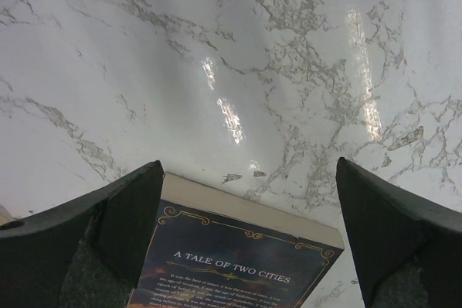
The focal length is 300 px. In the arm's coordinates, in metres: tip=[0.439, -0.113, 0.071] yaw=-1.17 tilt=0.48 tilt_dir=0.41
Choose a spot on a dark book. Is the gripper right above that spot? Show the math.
Dark book: pixel (232, 259)
Where the gripper would land: (249, 122)
Gap right in the picture ≈ -0.015 m
Gap up in the picture ≈ -0.104 m
Picture right, in the arm's axes = (cos(yaw), sin(yaw)) = (cos(-1.17), sin(-1.17)) = (0.390, -0.921)
Picture up, in the arm's axes = (-sin(yaw), cos(yaw)) = (0.921, 0.390)
Move = gap right * picture right + gap up * picture up = -0.015 * (0.390, -0.921) + (-0.104) * (0.921, 0.390) = (-0.102, -0.027) m
New position = tip + move = (0.439, -0.113) + (-0.102, -0.027) = (0.337, -0.140) m
Distance to move = sqrt((-0.102)^2 + (-0.027)^2) = 0.106 m
Lined up (within 0.02 m)? 0.106 >= 0.02, so no
